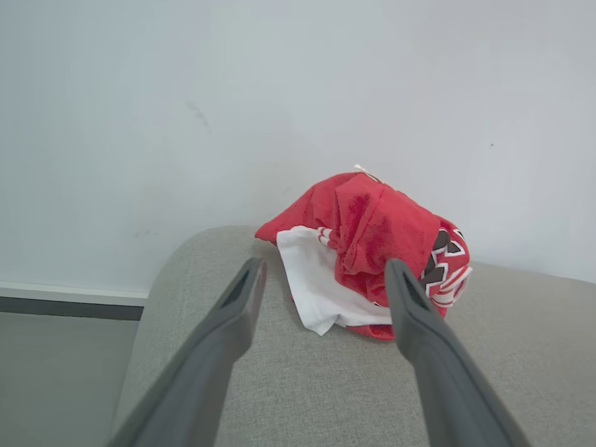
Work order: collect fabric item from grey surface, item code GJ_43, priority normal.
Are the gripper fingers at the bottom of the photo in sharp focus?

No, the gripper fingers look blurry.

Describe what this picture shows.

A crumpled red cloth item with white and black parts lies on a grey surface against a pale wall, with two dark gripper fingers in the foreground.

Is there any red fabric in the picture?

Yes, there is.

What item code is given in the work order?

The item code is GJ_43.

Length of the straight line joining the grey seat seen at (336, 385) and the clothing seen at (367, 248)? Answer in a sentence.

It comes to 0.109 m.

